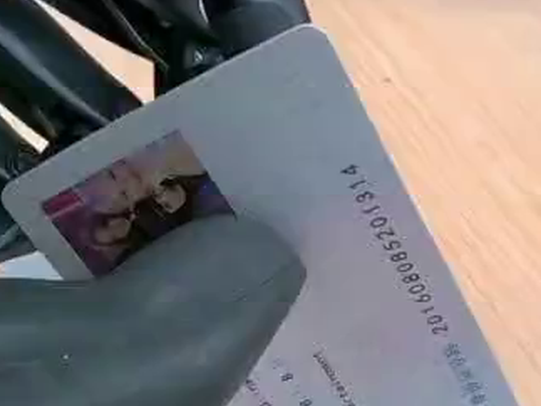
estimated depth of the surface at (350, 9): 15.0 inches
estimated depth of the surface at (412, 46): 14.3 inches
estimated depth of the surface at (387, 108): 12.6 inches
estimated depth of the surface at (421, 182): 11.2 inches
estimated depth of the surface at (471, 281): 9.8 inches
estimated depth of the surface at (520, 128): 12.7 inches
